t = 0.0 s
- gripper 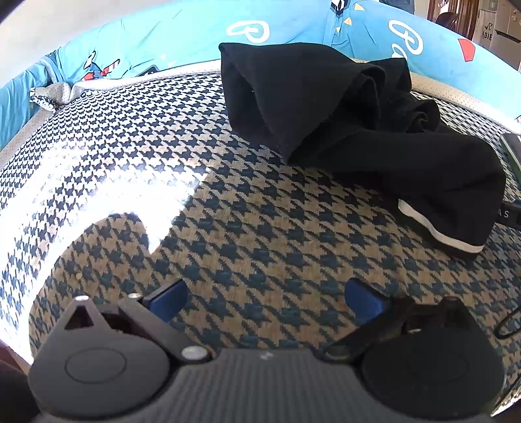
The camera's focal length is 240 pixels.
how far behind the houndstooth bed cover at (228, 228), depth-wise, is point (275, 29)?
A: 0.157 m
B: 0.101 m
A: 0.157 m
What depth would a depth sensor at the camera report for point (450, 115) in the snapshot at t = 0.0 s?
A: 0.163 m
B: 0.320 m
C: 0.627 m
B: 0.320 m
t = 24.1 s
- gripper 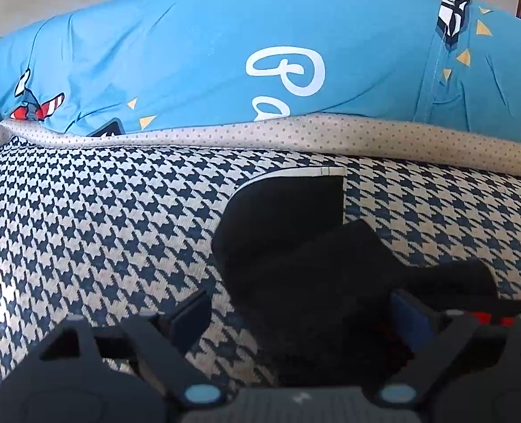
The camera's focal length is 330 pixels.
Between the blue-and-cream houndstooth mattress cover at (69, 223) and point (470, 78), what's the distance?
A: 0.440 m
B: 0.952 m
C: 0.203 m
A: 0.440 m
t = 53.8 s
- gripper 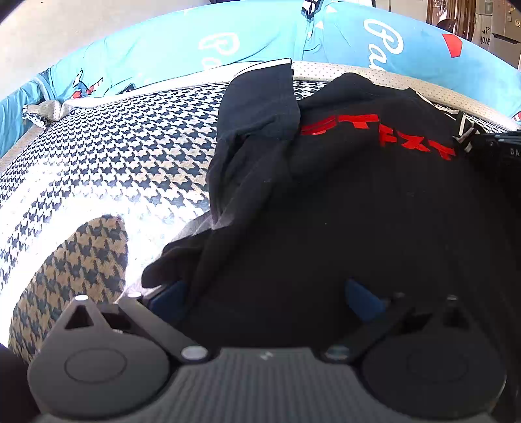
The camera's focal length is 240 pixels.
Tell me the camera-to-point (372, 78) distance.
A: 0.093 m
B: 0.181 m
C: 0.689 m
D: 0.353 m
D: 0.353 m
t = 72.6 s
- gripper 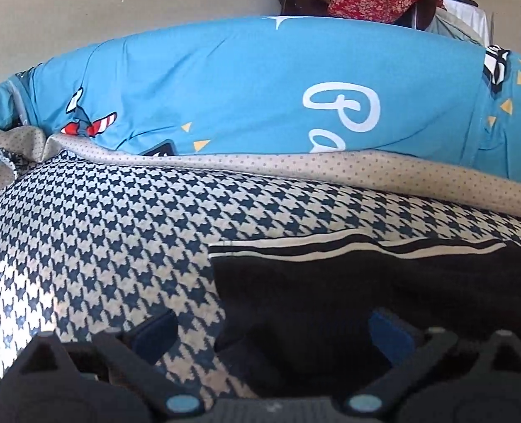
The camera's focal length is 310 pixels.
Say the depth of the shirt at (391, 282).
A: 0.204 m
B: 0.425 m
A: 0.204 m
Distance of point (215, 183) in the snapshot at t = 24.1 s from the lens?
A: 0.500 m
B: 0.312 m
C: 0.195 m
B: 0.312 m
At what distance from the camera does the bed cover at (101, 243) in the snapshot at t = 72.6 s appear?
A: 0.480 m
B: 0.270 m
B: 0.270 m
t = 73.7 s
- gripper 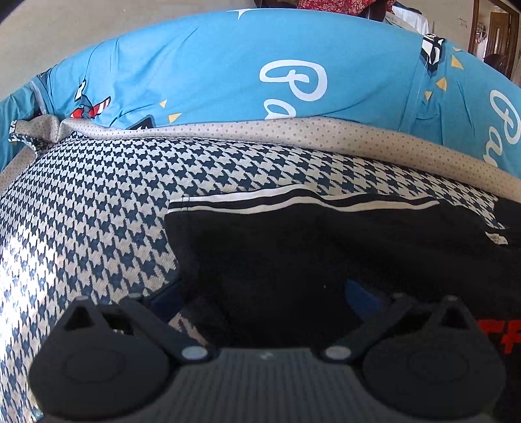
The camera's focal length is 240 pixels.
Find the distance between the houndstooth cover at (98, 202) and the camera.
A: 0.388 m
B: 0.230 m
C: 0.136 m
B: 0.230 m
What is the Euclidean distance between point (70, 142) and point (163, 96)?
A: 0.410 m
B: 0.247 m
B: 0.247 m
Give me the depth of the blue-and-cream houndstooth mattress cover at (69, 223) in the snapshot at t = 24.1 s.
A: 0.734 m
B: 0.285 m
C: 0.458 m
B: 0.285 m
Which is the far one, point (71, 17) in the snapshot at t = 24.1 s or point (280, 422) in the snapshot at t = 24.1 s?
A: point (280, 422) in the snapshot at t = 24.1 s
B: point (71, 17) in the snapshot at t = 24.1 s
B: point (71, 17) in the snapshot at t = 24.1 s
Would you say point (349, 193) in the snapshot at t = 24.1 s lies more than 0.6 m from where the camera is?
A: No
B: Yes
A: No
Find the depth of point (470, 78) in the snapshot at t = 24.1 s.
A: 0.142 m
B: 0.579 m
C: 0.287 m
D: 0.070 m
C: 0.287 m
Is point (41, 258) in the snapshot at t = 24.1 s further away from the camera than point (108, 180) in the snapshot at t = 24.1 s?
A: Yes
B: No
B: No
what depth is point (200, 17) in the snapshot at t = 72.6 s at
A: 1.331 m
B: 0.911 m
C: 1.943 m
B: 0.911 m
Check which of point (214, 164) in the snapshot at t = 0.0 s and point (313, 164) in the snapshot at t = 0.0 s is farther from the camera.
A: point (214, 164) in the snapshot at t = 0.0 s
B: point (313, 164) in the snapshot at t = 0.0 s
A: point (214, 164) in the snapshot at t = 0.0 s
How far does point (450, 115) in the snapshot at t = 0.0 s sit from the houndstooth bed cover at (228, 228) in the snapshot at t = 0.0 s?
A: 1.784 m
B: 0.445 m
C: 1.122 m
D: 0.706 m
B: 0.445 m
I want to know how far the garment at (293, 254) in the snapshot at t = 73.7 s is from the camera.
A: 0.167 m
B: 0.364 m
A: 0.167 m
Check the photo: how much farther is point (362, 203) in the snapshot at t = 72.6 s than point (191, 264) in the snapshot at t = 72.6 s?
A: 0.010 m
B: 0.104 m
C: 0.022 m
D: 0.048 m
D: 0.048 m
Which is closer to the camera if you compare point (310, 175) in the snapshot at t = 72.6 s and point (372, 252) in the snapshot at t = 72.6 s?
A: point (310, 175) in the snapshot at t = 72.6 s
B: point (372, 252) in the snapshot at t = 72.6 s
B: point (372, 252) in the snapshot at t = 72.6 s
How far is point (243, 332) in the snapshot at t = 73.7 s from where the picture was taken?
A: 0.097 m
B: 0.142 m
B: 0.142 m
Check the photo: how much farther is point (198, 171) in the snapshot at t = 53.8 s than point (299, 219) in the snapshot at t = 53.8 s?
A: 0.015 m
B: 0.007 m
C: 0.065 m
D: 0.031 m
C: 0.065 m
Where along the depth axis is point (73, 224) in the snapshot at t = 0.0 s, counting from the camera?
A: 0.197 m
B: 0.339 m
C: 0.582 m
A: 0.197 m
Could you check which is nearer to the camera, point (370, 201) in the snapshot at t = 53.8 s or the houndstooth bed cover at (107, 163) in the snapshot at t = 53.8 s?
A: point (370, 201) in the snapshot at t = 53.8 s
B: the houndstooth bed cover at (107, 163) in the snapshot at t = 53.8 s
A: point (370, 201) in the snapshot at t = 53.8 s
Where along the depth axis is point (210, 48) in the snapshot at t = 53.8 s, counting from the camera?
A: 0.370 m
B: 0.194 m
A: 0.370 m
